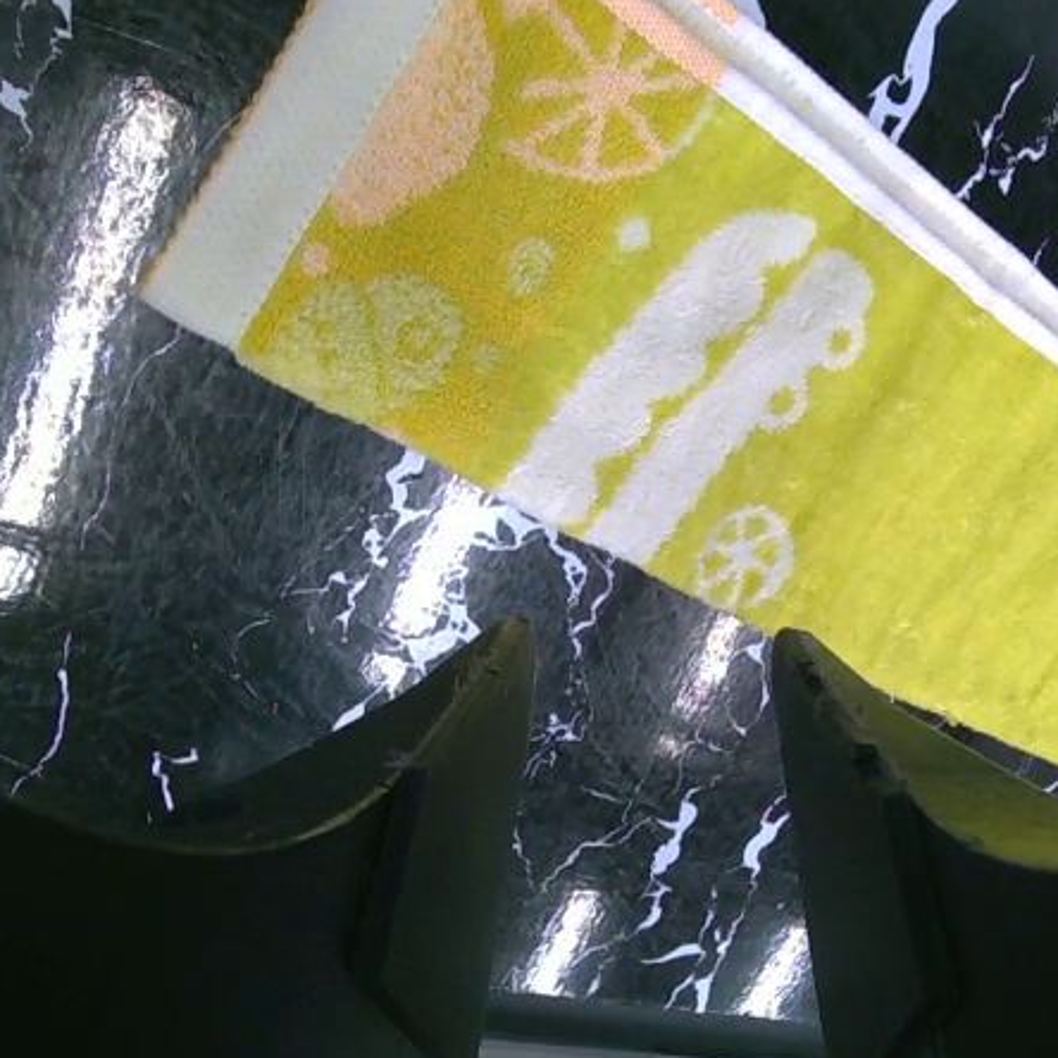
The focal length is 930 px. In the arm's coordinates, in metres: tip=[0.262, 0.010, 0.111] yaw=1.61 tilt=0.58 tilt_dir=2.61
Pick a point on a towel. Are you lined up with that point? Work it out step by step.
Towel: pixel (534, 215)
Where the gripper would land: (532, 468)
Offset right in the image ≈ 0.002 m
Offset up in the image ≈ 0.059 m
Image right, in the arm's axes = (cos(yaw), sin(yaw)) = (cos(1.61), sin(1.61)) = (-0.039, 0.999)
Image up, in the arm's axes = (-sin(yaw), cos(yaw)) = (-0.999, -0.039)
Move = offset right · image right + offset up · image up = 0.002 · (-0.039, 0.999) + 0.059 · (-0.999, -0.039) = (-0.059, 0.000) m
New position = tip + move = (0.262, 0.010) + (-0.059, 0.000) = (0.203, 0.010) m
Distance to move = √((-0.059)² + 0.000²) = 0.059 m
Lined up (within 0.02 m)? 0.059 ≥ 0.02, so no
